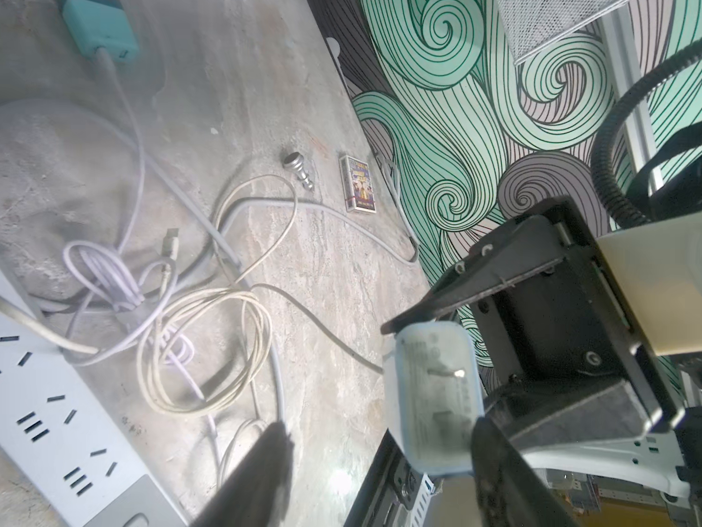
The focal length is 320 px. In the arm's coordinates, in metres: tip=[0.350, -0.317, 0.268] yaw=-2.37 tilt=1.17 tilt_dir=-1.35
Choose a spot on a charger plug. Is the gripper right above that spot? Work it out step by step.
Charger plug: at (431, 398)
Where the gripper would land: (118, 416)
Gap right in the picture ≈ 0.013 m
Gap up in the picture ≈ 0.009 m
Picture right, in the arm's axes = (cos(yaw), sin(yaw)) = (cos(-2.37), sin(-2.37)) = (-0.717, -0.697)
Picture up, in the arm's axes = (-sin(yaw), cos(yaw)) = (0.697, -0.717)
Move = gap right × picture right + gap up × picture up = 0.013 × (-0.717, -0.697) + 0.009 × (0.697, -0.717) = (-0.003, -0.016) m
Goal = tip + move = (0.350, -0.317) + (-0.003, -0.016) = (0.347, -0.333) m
Length of the move = √((-0.003)² + (-0.016)²) = 0.016 m
Lined up (within 0.02 m)? 0.016 < 0.02, so yes
